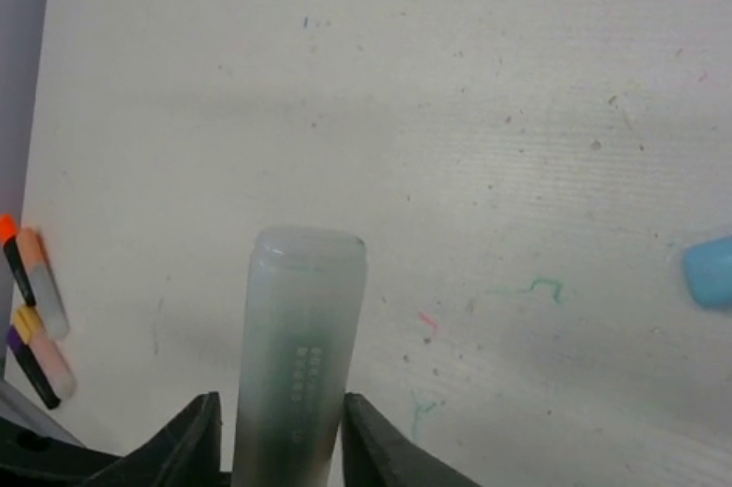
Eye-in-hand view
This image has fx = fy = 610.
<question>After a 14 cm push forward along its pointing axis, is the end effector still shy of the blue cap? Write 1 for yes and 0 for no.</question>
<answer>0</answer>
